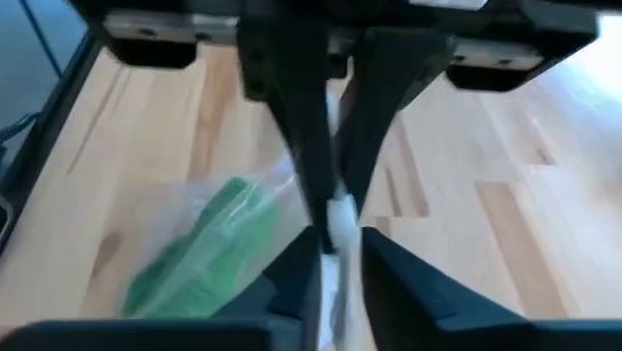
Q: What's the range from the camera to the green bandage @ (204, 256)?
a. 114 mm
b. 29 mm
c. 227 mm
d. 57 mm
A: c.
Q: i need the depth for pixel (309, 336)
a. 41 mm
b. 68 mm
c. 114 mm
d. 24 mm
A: b.
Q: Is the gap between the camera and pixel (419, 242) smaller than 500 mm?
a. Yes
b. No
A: a.
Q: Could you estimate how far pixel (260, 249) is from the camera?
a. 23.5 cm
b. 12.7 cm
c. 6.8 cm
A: a.
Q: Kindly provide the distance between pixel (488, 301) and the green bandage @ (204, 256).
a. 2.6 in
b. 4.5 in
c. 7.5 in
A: c.
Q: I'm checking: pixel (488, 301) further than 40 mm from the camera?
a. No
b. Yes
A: b.
